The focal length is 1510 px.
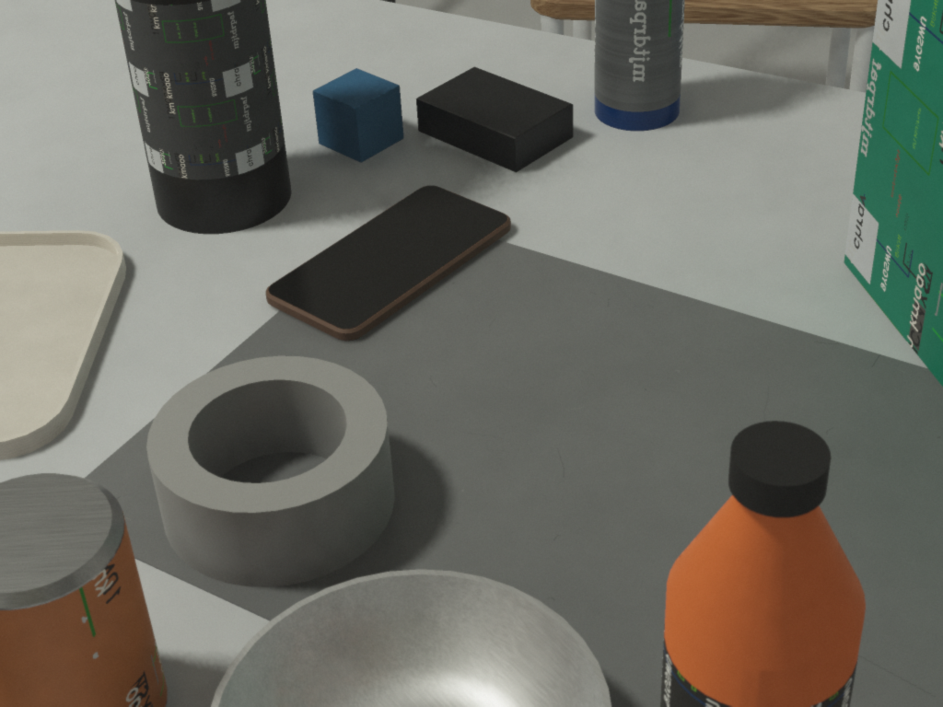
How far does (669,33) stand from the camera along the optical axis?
3.259 feet

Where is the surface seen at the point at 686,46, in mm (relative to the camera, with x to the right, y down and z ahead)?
(387, -553, 2716)

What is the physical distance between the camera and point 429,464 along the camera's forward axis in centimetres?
76.9

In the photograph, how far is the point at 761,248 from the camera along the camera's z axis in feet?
2.994

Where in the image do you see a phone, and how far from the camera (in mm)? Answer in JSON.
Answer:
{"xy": [387, 262], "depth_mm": 901}

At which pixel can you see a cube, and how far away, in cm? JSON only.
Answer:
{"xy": [358, 114], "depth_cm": 99.2}

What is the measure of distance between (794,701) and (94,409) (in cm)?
46.3

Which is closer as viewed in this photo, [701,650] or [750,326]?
[701,650]

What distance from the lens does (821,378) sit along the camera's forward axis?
810 millimetres

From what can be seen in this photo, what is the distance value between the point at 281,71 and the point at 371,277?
0.300 meters

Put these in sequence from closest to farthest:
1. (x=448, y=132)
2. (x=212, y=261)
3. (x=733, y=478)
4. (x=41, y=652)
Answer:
(x=733, y=478)
(x=41, y=652)
(x=212, y=261)
(x=448, y=132)

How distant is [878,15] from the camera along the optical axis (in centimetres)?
79.5

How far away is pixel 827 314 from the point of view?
0.857 m

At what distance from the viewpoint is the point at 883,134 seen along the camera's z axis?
2.669 feet

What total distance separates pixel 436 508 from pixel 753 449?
0.305 m

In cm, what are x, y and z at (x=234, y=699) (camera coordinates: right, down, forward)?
(-9.6, 14.0, 61.0)

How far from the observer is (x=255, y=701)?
2.031 feet

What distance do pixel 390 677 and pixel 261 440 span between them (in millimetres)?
173
